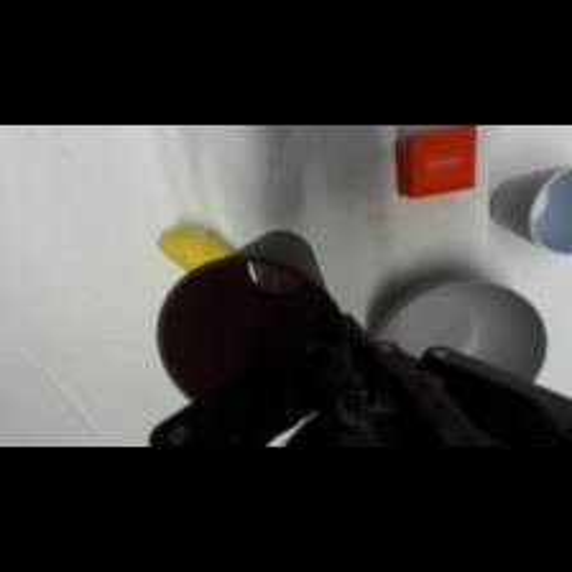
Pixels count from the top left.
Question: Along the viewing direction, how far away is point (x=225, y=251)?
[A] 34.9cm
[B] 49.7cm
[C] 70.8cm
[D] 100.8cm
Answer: [A]

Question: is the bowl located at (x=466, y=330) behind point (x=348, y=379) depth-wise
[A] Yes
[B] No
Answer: [A]

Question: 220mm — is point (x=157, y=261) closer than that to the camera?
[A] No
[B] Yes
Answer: [A]

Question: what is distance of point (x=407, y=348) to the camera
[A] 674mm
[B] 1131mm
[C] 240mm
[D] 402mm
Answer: [D]

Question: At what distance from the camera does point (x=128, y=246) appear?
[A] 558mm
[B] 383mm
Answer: [B]

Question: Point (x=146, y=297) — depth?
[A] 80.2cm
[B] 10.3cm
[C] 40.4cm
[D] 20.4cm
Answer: [C]

